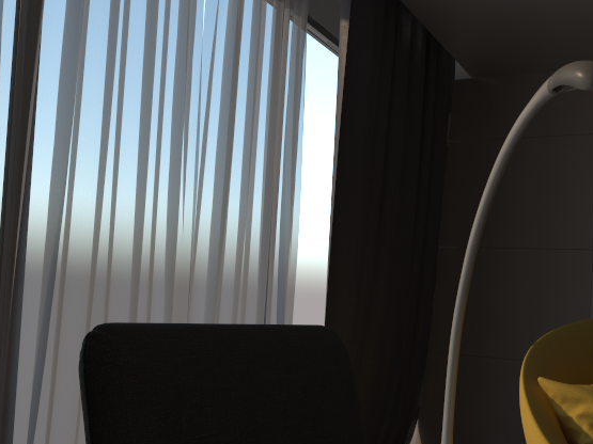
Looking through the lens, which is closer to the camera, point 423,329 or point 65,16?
point 65,16

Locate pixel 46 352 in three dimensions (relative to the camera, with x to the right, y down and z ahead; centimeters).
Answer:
(-80, 42, 304)

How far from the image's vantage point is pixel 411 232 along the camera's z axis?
17.8 ft

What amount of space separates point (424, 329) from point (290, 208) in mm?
1586

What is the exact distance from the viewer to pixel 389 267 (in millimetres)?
5086

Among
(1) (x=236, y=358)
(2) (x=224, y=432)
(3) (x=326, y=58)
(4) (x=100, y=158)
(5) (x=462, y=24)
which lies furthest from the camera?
(3) (x=326, y=58)

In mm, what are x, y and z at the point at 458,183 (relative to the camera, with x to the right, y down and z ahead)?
(1063, -253, 6114)

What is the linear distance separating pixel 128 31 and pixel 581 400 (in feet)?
7.07

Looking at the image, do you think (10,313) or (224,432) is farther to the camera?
(10,313)

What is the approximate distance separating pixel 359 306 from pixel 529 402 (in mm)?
1471

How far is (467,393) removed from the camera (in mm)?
5906

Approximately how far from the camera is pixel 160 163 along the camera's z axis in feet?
12.1

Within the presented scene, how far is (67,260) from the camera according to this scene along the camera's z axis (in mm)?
3174

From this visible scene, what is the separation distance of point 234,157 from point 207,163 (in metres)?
0.24

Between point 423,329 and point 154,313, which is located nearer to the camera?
point 154,313

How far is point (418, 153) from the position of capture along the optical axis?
5432 millimetres

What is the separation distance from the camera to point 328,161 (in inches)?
216

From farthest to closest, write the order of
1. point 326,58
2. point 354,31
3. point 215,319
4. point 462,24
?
point 326,58, point 462,24, point 354,31, point 215,319

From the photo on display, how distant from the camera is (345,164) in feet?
14.9

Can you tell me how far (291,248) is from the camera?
479 centimetres

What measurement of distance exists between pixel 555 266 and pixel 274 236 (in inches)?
78.5

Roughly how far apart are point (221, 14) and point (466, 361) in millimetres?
2910

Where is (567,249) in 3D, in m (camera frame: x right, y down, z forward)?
(1.65, 0.16, 5.61)
